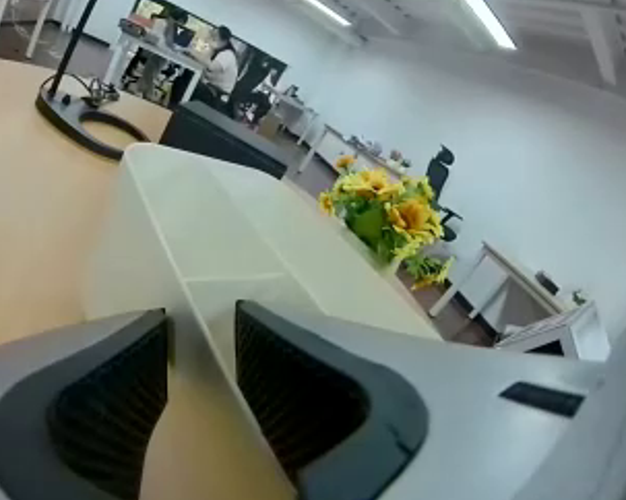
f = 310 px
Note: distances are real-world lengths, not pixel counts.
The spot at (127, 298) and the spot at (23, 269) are 130 millimeters apart.
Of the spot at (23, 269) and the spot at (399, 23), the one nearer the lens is the spot at (23, 269).
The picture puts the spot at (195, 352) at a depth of 122 millimeters.
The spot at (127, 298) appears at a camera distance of 141 millimeters.
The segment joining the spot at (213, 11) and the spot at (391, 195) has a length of 5215 millimeters.
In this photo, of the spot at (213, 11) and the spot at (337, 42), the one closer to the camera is the spot at (213, 11).
